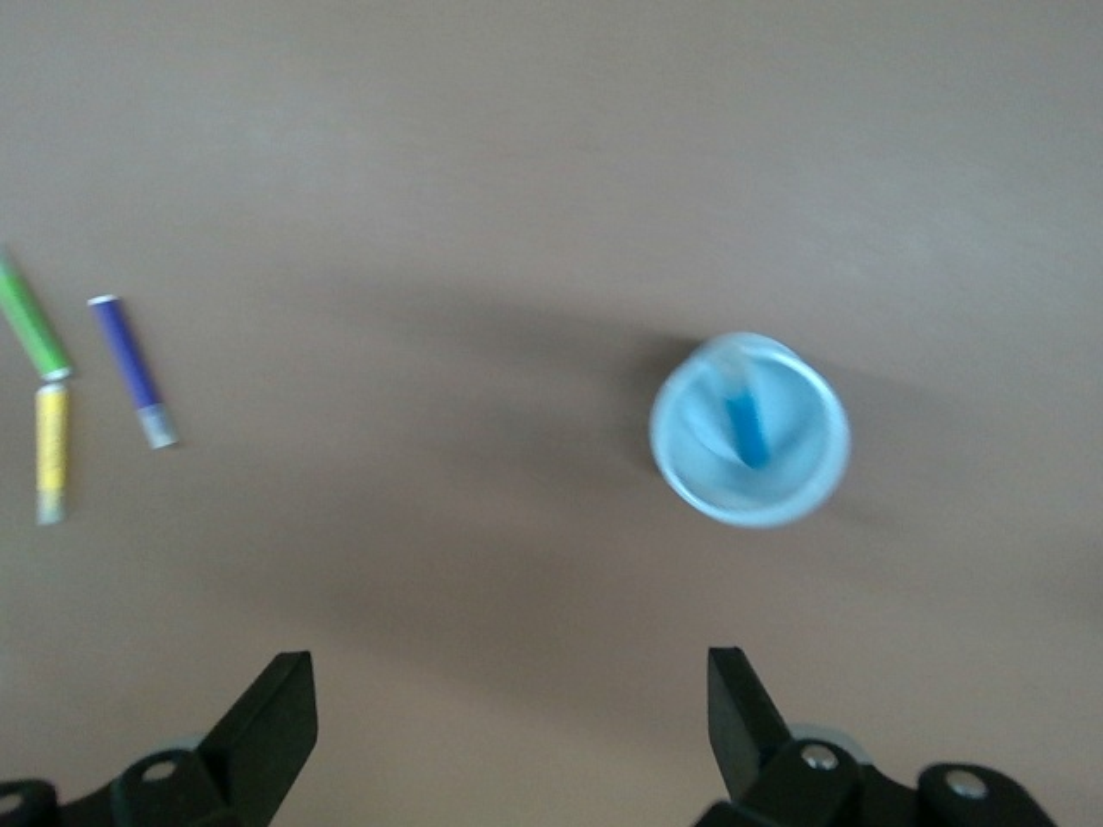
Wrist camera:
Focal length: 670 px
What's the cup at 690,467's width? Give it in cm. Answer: I'd say 9.5 centimeters.
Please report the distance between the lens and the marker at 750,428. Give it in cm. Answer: 37.3 centimeters from the camera.
